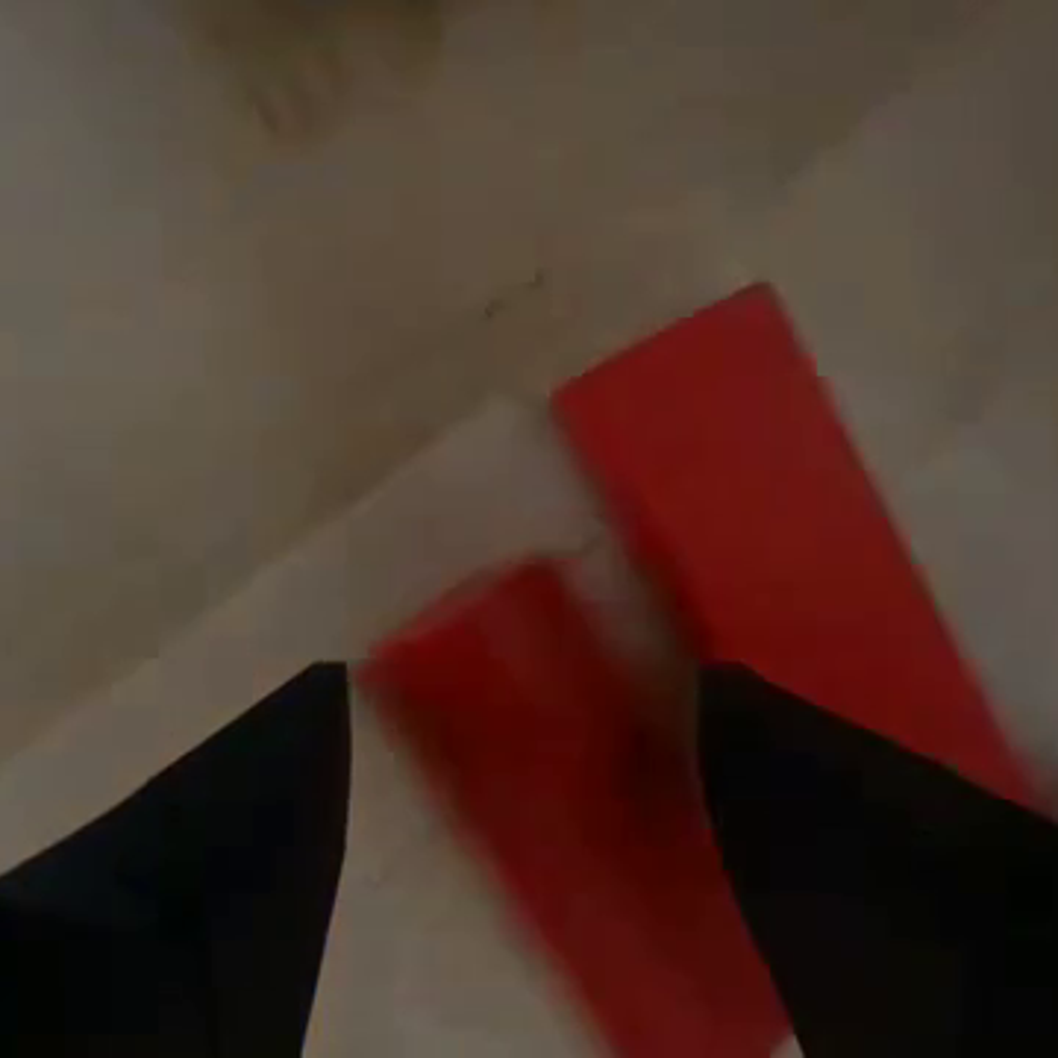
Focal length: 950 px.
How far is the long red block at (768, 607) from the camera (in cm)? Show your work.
Real size ≈ 2.7 cm
Opposite edges: (697, 645), (897, 540)
Size in the image = sqrt((897 - 697)^2 + (645 - 540)^2) = 226 px
Distance = focal length * real size / size in the image = 950 * 2.7 / 226 = 11.3 cm
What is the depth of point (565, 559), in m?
0.127
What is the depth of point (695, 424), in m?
0.115
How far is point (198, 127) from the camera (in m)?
0.128
